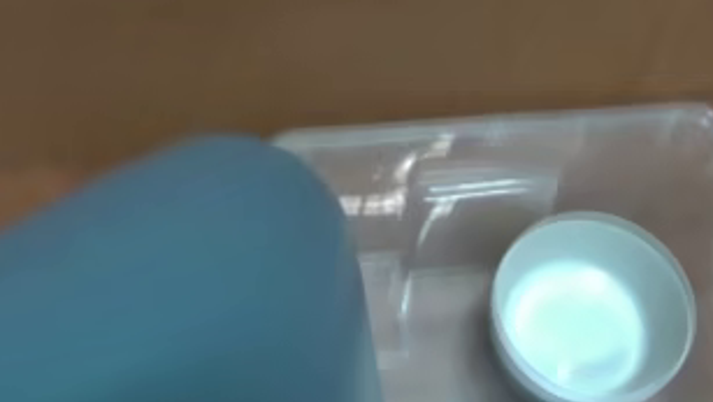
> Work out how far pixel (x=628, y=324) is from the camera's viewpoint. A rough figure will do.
0.48 meters
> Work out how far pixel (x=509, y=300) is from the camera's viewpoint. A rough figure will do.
0.48 meters
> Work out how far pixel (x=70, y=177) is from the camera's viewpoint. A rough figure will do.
0.57 meters
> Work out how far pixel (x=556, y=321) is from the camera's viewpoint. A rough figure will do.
0.48 meters
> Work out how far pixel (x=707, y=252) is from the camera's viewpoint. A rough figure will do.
0.44 meters
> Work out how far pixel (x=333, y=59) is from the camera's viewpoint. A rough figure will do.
0.51 meters
